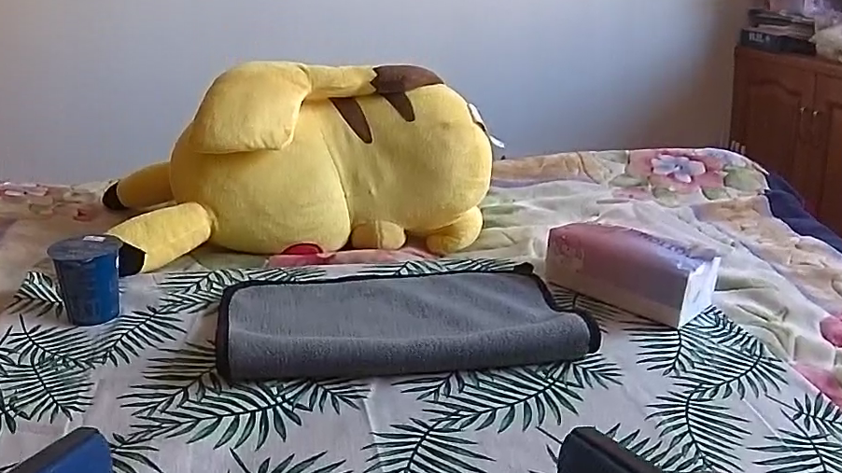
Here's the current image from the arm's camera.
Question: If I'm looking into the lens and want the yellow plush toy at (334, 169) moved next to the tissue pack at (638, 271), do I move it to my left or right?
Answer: Left.

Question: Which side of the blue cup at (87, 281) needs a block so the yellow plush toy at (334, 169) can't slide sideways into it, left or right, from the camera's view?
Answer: Right.

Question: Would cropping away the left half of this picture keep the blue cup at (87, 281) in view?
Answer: No.

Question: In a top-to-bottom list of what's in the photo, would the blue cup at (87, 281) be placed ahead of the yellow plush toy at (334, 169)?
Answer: No.

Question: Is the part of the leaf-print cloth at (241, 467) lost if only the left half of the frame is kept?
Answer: No.

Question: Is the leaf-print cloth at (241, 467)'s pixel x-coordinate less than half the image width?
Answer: Yes.

